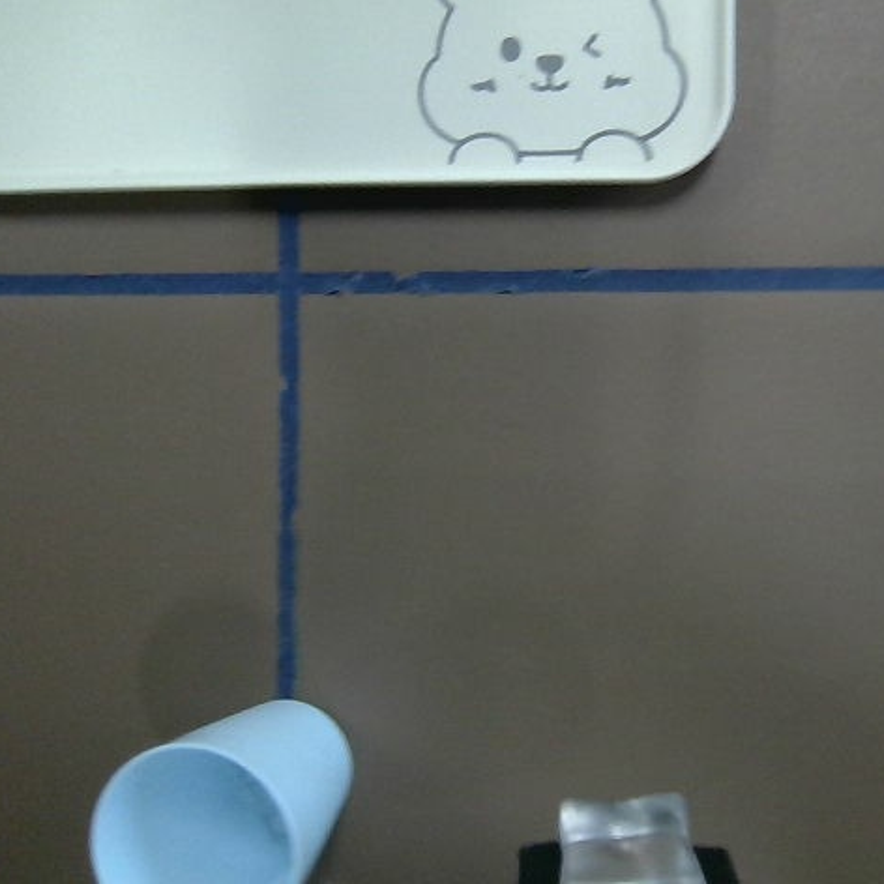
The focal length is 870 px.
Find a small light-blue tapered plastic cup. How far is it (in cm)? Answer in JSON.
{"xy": [235, 804], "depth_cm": 37.2}
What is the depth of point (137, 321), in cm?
39.2
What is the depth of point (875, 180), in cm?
35.0
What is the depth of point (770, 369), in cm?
35.6
